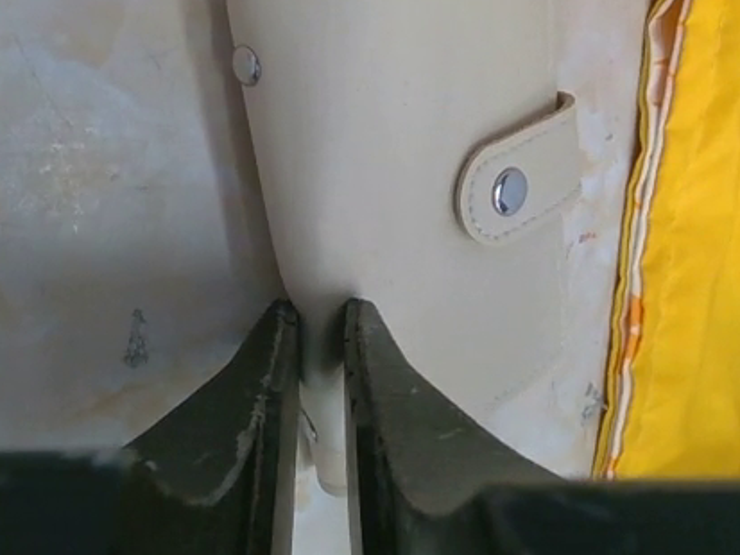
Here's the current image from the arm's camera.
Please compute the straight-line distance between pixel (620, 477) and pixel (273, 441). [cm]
It comes to 18.0 centimetres.
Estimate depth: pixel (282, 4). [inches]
The camera is 4.6 inches from pixel (282, 4).
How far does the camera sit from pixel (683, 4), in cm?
21.5 centimetres from the camera.
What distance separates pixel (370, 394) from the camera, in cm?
Depth: 9.9 centimetres.
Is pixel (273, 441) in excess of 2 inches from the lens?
yes
